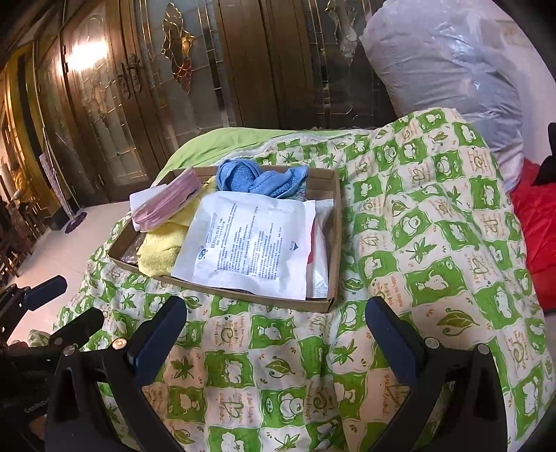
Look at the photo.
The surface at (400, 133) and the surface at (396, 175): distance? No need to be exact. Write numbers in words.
eighty-two millimetres
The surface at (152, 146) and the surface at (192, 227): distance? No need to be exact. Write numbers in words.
one thousand two hundred ninety millimetres
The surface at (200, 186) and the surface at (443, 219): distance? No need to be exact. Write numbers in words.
two hundred eighty millimetres
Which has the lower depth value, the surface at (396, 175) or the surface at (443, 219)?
the surface at (443, 219)
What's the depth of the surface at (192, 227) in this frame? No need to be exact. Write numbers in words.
two hundred twenty-eight millimetres
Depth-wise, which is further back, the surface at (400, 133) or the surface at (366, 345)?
the surface at (400, 133)
